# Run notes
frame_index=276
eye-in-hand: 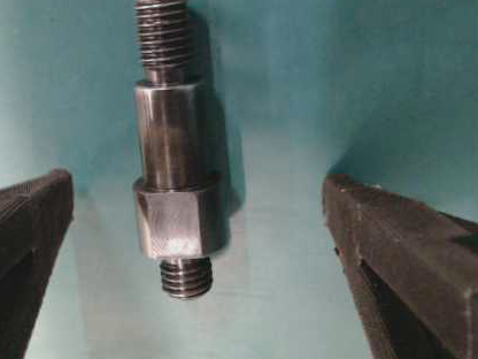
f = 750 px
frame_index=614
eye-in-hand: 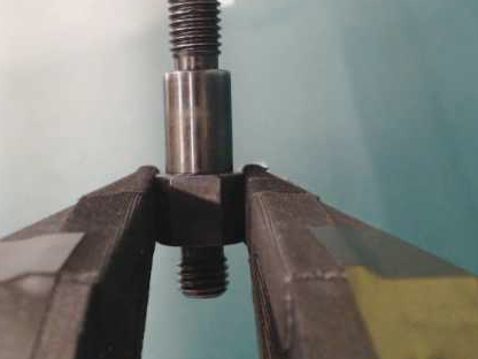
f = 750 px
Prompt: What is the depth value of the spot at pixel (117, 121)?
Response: 29.0 cm.

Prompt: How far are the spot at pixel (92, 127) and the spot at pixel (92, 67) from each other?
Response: 2.9 cm.

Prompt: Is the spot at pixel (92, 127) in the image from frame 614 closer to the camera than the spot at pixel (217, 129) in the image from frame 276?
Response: No.

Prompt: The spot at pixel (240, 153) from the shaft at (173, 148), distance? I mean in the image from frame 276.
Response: 1.8 cm.

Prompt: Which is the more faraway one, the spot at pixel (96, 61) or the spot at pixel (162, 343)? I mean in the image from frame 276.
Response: The spot at pixel (162, 343).

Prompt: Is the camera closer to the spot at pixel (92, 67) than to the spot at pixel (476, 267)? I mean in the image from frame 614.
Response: No.

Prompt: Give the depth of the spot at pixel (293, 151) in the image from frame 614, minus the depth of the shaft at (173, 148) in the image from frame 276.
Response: 11.7 cm.

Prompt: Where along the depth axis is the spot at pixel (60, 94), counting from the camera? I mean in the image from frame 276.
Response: 16.6 cm.

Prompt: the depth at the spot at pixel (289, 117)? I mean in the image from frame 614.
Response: 27.9 cm.

